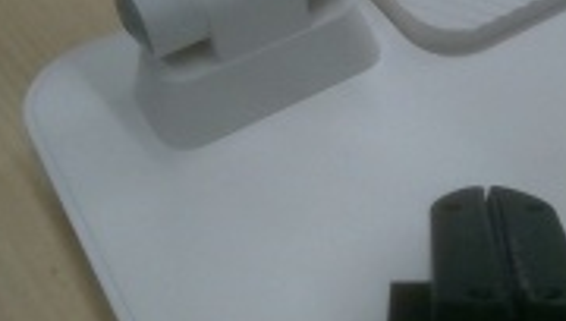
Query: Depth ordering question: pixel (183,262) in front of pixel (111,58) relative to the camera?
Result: Yes.
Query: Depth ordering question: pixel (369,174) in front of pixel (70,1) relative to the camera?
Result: Yes.
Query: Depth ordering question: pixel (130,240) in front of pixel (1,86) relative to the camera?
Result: Yes.
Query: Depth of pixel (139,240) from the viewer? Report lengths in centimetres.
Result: 13.5 centimetres.
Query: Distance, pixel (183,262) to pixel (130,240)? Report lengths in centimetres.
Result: 1.9 centimetres.
